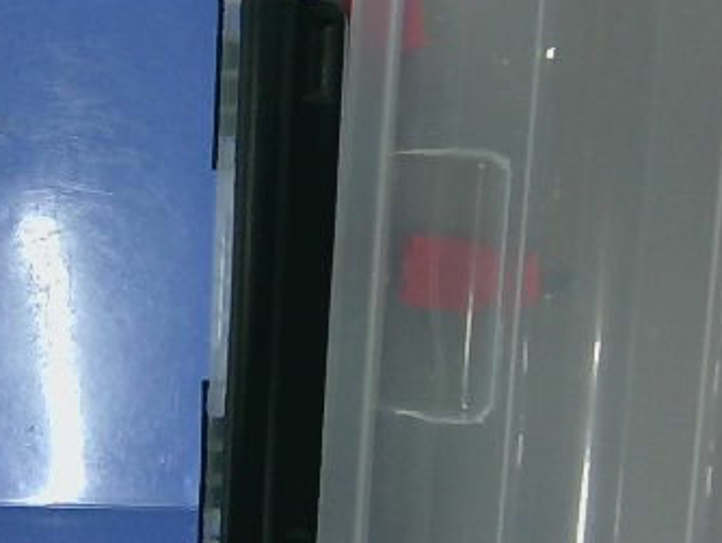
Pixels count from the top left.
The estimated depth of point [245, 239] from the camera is 305 mm.
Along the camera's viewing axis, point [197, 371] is 484 mm out.
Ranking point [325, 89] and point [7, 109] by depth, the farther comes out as point [7, 109].
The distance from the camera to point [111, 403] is 482 mm.
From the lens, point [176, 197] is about 471 mm away.
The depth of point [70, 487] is 487 mm.
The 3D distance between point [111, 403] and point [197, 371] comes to 45 mm.
